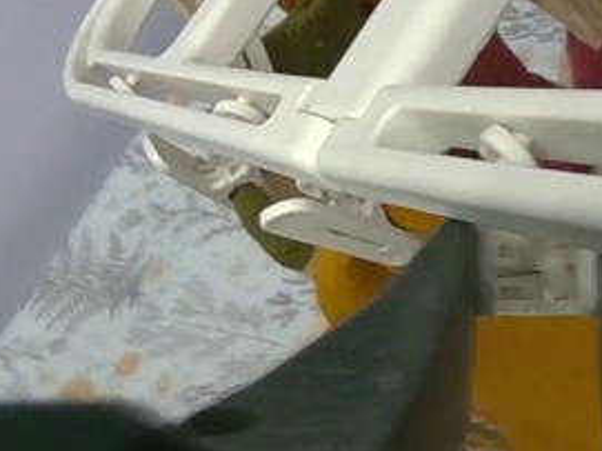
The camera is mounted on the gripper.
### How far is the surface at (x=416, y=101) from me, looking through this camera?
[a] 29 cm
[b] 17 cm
[b]

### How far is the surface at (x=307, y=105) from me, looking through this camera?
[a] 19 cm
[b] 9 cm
[a]

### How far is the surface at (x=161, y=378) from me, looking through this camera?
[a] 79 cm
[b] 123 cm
[a]

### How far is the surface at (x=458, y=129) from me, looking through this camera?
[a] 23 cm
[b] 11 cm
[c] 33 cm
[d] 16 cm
[d]

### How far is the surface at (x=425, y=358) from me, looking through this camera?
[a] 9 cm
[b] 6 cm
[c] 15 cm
[a]

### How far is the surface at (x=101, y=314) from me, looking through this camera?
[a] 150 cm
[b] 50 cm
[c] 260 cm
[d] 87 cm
[d]

